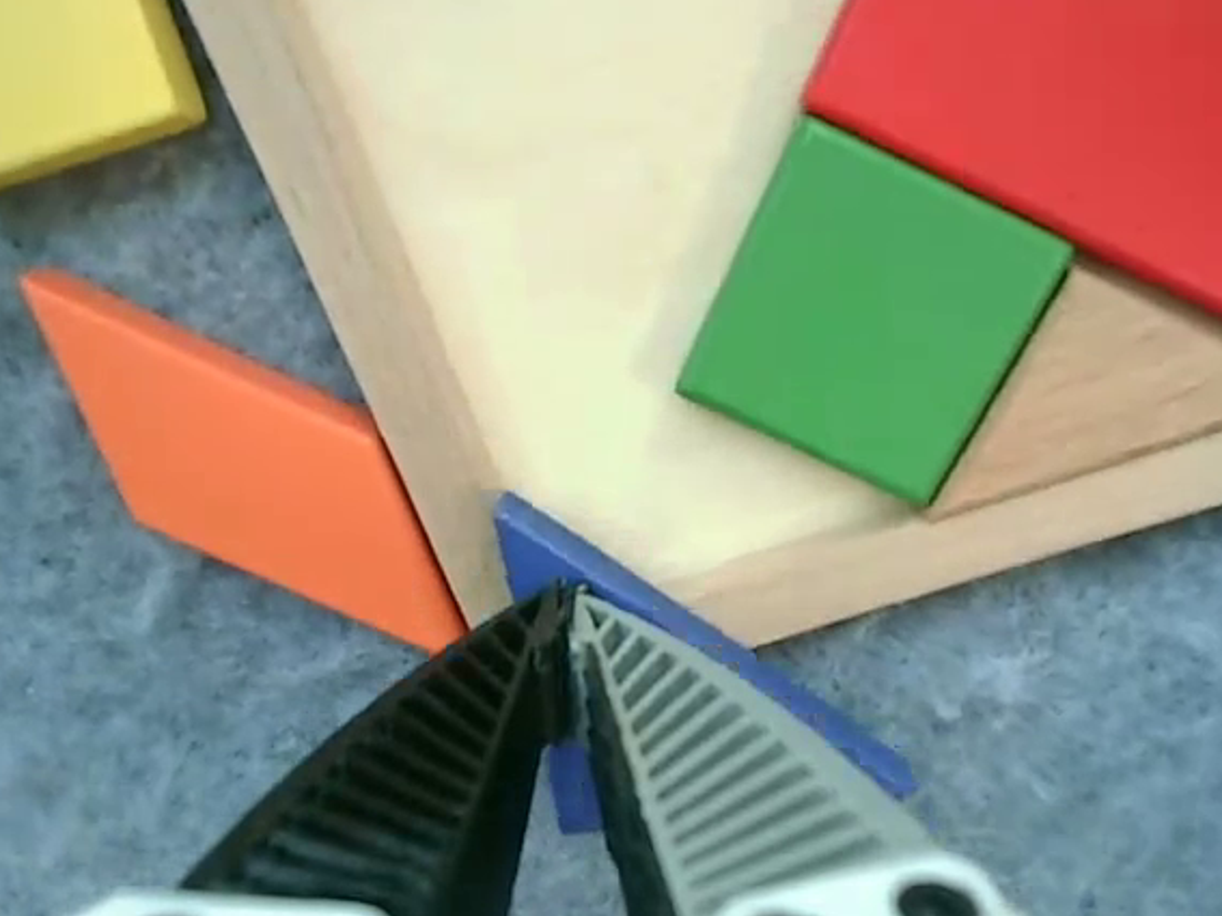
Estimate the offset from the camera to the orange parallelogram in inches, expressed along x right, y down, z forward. [-2.0, -0.1, 5.0]
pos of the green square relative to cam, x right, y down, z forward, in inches [1.2, -0.8, 4.6]
